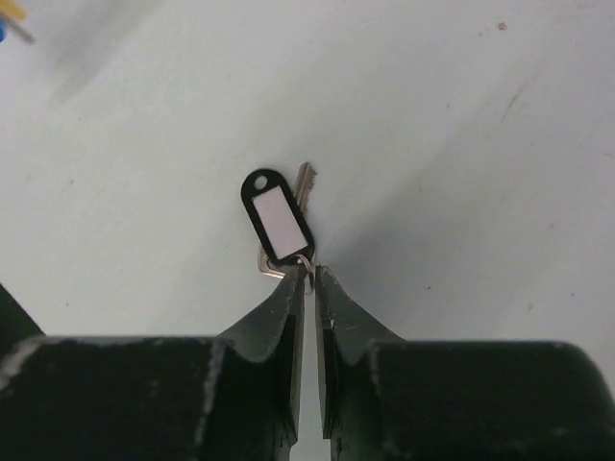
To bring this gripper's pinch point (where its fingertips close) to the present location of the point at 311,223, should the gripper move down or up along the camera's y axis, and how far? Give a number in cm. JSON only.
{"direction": "up", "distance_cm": 2.1}

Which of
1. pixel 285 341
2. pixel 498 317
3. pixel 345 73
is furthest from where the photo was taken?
pixel 345 73

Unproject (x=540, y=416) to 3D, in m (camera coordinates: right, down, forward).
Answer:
(0.019, 0.015, 0.030)

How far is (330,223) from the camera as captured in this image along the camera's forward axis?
169 millimetres

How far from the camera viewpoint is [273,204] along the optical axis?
17.1 cm

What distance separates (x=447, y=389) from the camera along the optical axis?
3.2 cm

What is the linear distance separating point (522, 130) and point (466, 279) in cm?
7.2

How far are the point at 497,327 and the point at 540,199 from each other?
0.06m

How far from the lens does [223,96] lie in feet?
0.60

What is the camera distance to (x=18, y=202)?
185 millimetres

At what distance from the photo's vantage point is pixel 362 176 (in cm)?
17.1

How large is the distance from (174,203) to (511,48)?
0.572 ft

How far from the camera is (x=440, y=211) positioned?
165 mm

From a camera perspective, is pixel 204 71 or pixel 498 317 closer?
pixel 498 317

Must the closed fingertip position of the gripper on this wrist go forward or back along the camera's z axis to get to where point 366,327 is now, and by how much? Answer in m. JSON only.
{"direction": "back", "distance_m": 0.063}

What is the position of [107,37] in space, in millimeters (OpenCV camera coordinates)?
(-107, -102, 194)

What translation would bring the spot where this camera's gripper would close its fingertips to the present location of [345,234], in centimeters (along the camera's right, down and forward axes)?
(1.6, -1.6, 1.8)

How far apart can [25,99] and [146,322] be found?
0.14 m

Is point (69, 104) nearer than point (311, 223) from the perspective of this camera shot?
No

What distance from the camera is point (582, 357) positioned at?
3.4 cm

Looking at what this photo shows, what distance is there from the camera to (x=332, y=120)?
0.576 feet

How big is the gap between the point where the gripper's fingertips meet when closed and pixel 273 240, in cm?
2.8

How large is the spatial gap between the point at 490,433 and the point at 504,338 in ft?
0.47

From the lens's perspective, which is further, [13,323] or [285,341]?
[13,323]

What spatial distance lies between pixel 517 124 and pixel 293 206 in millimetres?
108

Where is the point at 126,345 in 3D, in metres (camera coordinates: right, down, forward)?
(-0.017, 0.011, 0.035)

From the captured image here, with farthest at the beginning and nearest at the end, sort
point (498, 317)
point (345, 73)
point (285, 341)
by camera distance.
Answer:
point (345, 73) > point (498, 317) > point (285, 341)
